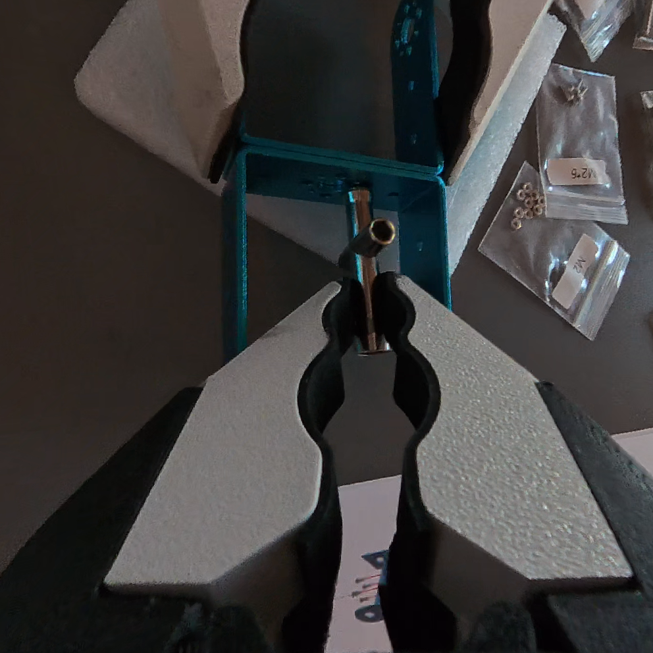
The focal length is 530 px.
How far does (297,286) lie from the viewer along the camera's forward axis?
0.549 feet

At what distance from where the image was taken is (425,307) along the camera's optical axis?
0.383 ft

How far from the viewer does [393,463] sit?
0.173m

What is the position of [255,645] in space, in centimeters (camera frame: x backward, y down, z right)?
(-5.8, 3.5, -0.7)

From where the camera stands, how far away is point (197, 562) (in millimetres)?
68

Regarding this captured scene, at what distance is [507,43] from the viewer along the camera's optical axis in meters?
0.126

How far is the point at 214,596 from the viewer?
0.065 metres

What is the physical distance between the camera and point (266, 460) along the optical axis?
0.082m

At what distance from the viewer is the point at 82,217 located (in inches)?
5.98

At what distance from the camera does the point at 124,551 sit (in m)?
0.070
